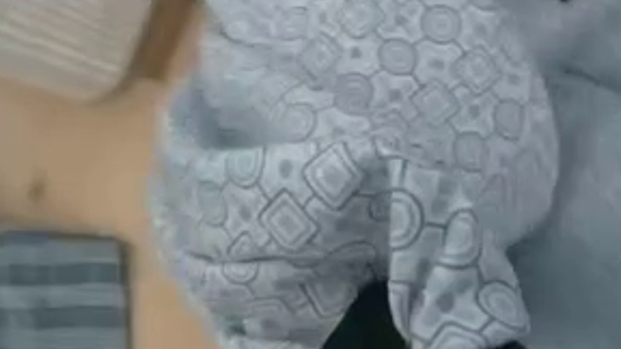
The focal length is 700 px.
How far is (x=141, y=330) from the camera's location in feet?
0.84

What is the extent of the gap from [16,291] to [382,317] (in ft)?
0.72

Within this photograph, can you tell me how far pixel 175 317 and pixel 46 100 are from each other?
11.0cm

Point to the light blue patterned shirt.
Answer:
(367, 164)

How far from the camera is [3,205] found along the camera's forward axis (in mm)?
291

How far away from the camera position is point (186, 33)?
0.28 m

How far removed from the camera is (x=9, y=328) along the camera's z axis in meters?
0.26

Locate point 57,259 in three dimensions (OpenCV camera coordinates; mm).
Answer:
(-98, 33, 271)

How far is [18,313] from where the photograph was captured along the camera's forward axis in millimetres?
266

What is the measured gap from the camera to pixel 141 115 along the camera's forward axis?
0.27m

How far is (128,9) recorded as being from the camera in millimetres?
264

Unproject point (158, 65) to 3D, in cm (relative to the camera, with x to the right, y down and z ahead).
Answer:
(-5.9, -4.2, 27.6)

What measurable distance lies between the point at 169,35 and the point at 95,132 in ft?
0.16

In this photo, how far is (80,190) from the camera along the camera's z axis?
278 mm
